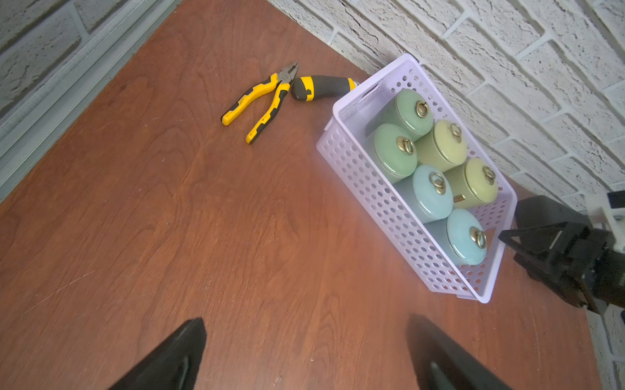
Input: In mm, how far is the blue-green tea canister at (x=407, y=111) from the fingertips along x, y and z, given camera axes x right, y down, z forward? Positive values mean it lies in that axis's positive direction from the fingertips.
Output: (159, -182, 257)
